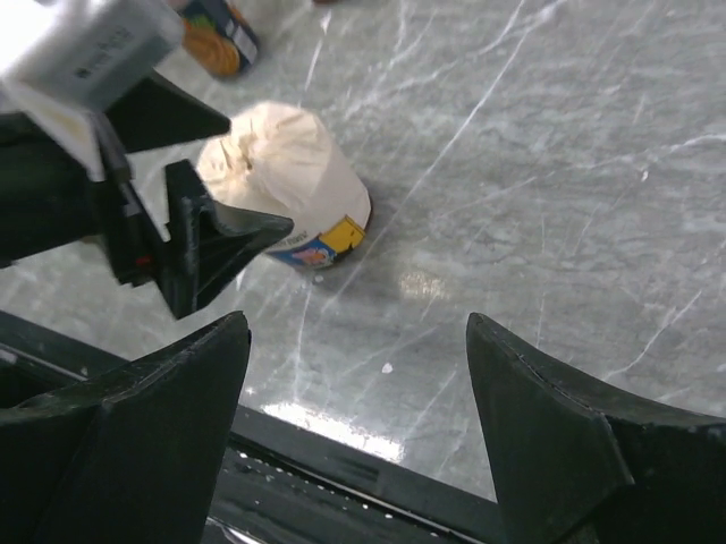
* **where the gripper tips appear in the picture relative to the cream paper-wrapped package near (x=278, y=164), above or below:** below
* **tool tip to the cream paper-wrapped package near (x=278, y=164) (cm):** 20
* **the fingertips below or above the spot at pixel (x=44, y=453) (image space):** above
